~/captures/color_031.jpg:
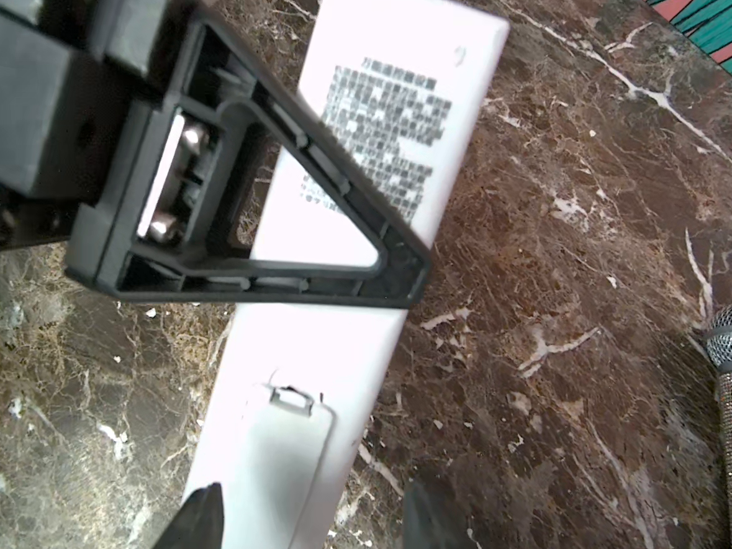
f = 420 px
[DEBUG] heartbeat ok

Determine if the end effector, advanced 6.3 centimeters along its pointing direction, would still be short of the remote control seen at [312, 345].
no

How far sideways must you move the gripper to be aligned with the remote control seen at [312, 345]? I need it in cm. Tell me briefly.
0.2 centimeters right.

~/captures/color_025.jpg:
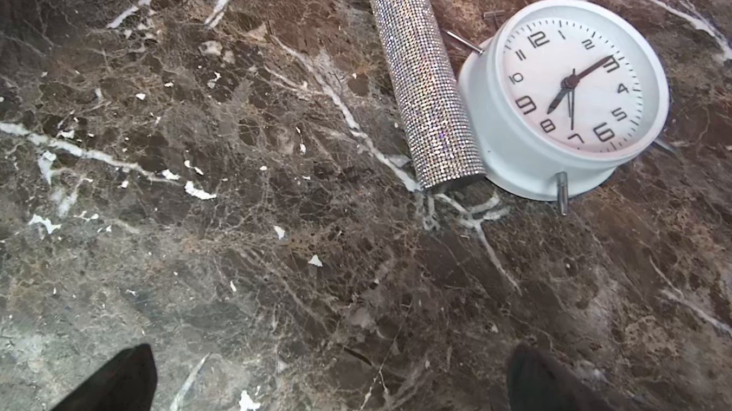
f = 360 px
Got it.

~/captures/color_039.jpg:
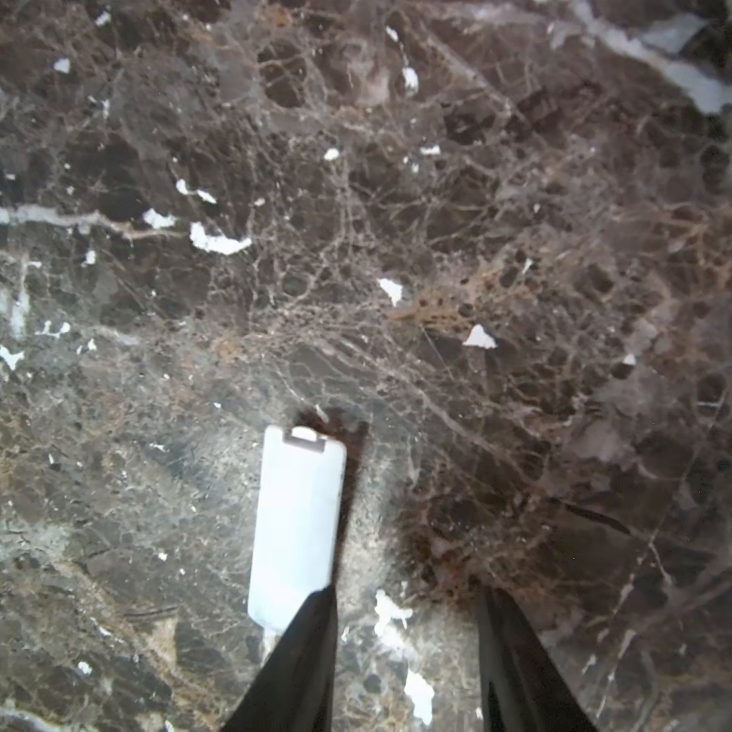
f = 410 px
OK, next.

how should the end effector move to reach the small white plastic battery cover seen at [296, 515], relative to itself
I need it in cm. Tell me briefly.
Roughly 3.0 centimeters left, 0.1 centimeters up and 2.9 centimeters forward.

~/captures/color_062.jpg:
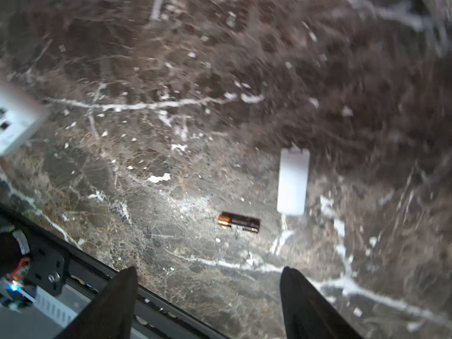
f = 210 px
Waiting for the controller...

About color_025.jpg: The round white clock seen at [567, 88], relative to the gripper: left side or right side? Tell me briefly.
Right, that's it.

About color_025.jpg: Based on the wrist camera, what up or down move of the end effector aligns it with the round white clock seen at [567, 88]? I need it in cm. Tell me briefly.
Moving 2.6 centimeters up aligns it.

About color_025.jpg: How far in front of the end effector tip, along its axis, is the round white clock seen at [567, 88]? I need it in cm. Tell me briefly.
Around 14.9 centimeters forward.

